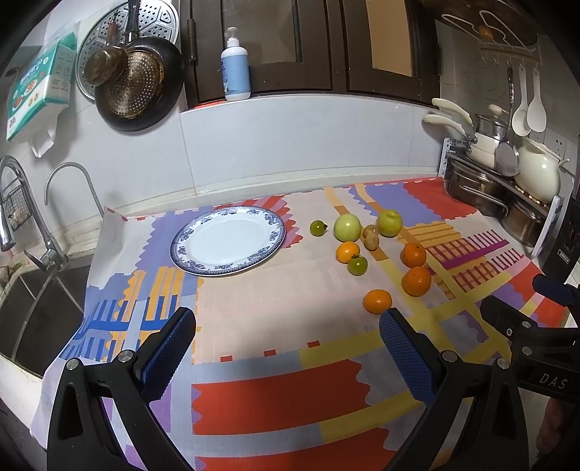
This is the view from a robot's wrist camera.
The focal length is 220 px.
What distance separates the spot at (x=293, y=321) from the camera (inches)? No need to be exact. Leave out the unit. 10
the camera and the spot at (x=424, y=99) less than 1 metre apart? Yes.
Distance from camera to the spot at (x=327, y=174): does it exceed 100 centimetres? No.
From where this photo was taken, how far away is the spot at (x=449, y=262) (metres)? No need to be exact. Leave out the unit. 0.32
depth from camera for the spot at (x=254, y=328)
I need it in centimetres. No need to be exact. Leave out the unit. 26
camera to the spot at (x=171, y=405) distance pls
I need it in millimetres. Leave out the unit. 168
